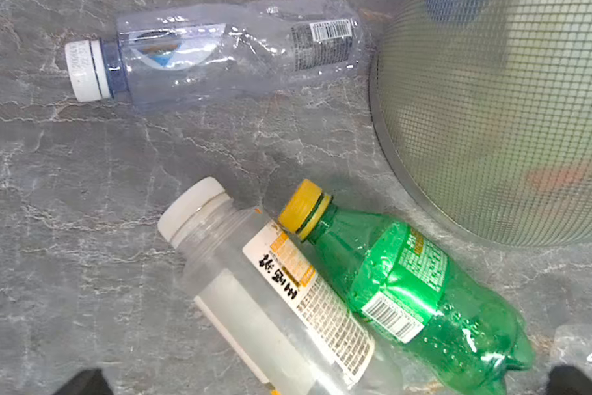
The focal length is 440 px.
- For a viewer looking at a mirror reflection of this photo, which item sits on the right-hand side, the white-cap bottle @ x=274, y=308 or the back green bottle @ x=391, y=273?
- The white-cap bottle.
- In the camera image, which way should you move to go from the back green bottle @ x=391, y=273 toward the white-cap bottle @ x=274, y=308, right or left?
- Left.
